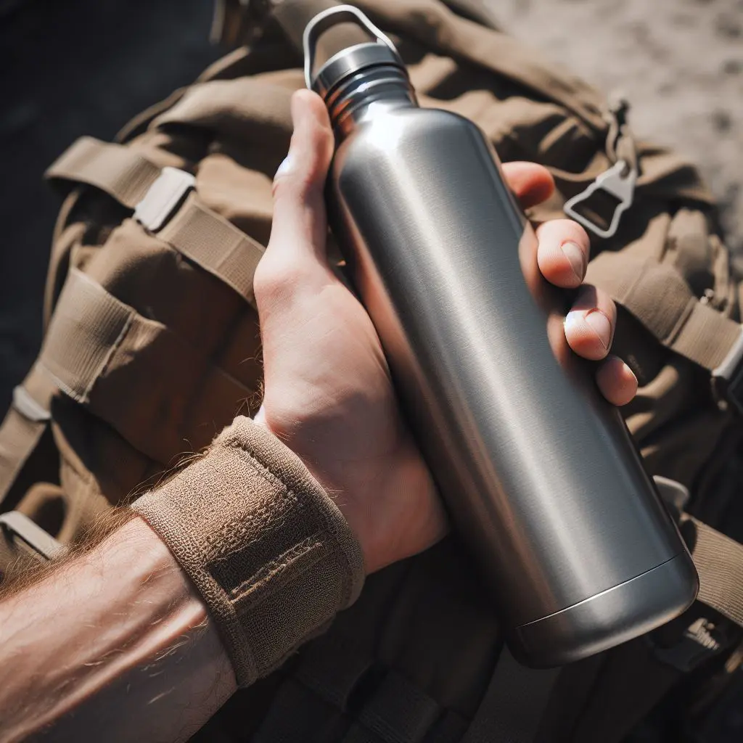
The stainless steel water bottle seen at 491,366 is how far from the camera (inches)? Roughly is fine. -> ~16in.
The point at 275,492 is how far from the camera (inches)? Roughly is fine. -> ~16in.
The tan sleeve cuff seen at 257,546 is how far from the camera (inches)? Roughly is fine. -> ~16in.
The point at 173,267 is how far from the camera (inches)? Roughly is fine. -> ~19in.
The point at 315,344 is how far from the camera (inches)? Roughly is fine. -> ~17in.
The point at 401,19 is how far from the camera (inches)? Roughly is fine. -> ~21in.
